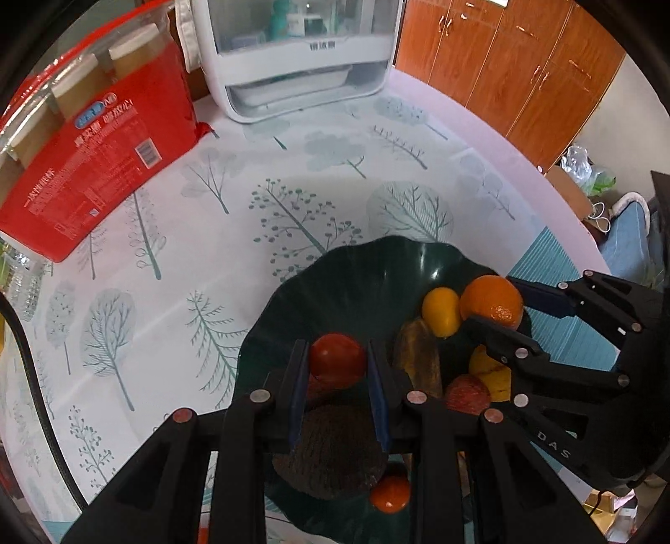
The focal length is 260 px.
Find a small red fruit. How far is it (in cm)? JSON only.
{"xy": [337, 360], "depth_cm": 11.0}
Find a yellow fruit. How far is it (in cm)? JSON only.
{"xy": [440, 312], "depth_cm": 16.6}
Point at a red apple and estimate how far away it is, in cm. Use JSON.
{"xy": [467, 393], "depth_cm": 13.0}
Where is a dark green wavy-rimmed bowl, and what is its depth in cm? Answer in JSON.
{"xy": [377, 268], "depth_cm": 18.9}
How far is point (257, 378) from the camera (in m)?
0.155
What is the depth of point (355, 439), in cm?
11.1
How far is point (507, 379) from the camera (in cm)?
12.9
